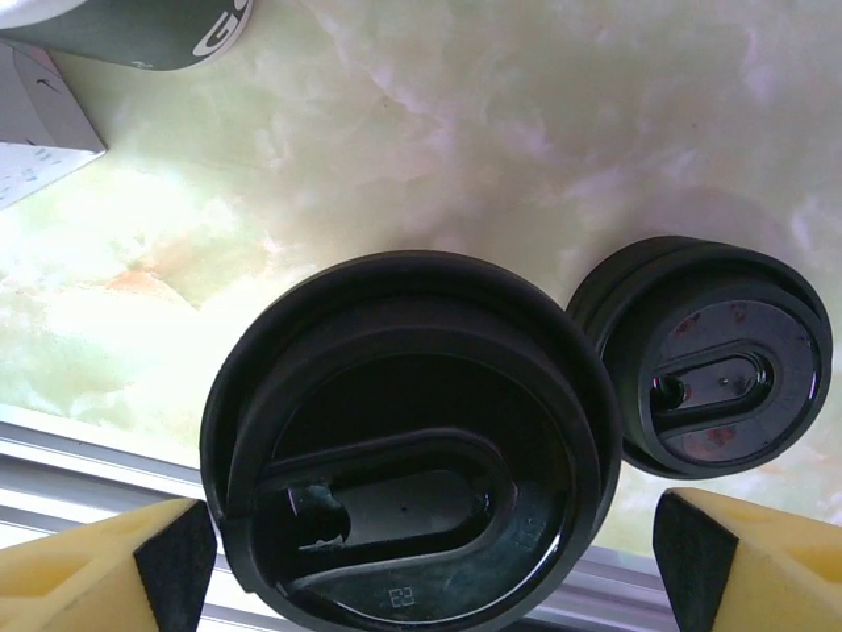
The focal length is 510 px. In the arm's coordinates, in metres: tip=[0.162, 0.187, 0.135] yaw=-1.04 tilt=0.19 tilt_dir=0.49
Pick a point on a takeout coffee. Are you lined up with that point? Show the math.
Takeout coffee: pixel (407, 435)
Where the gripper would land: (433, 508)
Gap right in the image: about -0.004 m
Gap up in the image: about 0.015 m
Image right, in the arm's axes = (cos(yaw), sin(yaw)) = (cos(-1.04), sin(-1.04)) = (0.506, -0.862)
Image up, in the arm's axes = (-sin(yaw), cos(yaw)) = (0.862, 0.506)
Move = gap right * image right + gap up * image up = -0.004 * (0.506, -0.862) + 0.015 * (0.862, 0.506) = (0.011, 0.011) m
Goal = tip + move = (0.162, 0.187) + (0.011, 0.011) = (0.173, 0.198) m
Distance to move = sqrt(0.011^2 + 0.011^2) = 0.016 m
Lined up (within 0.02 m)? 0.016 < 0.02, so yes
